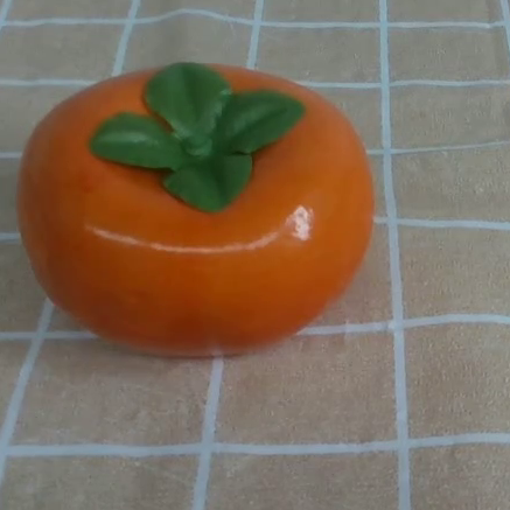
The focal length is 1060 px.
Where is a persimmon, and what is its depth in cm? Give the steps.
Location: (191, 223)
Edges: (19, 201), (373, 218)
Size in pixels = √((373 - 19)² + (218 - 201)²) = 354 px
Real size ≈ 8.7 cm
Depth = focal length · real size / size in pixels = 1060 · 8.7 / 354 = 26.1 cm
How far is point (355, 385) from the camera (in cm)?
28.0
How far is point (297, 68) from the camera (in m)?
0.390
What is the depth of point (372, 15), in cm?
41.7
